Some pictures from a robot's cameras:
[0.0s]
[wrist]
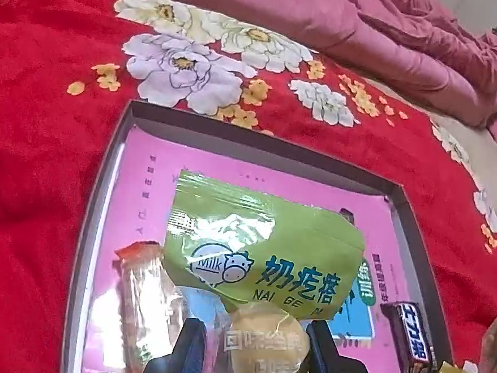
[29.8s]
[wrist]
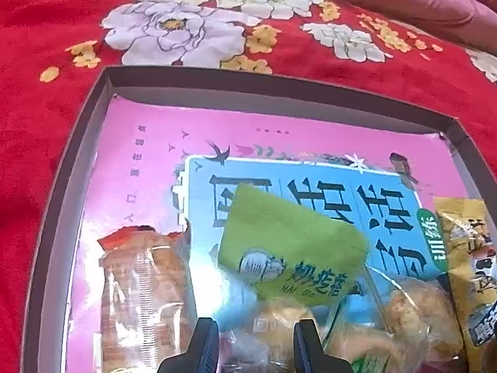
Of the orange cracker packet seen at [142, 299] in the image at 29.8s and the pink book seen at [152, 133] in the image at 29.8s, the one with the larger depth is the pink book.
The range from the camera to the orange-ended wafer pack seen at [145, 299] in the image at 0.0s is 19.2 cm.
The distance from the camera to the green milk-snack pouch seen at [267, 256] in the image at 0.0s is 10.7 cm.
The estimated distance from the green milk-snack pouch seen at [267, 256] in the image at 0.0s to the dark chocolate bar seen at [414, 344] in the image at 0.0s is 22.8 cm.
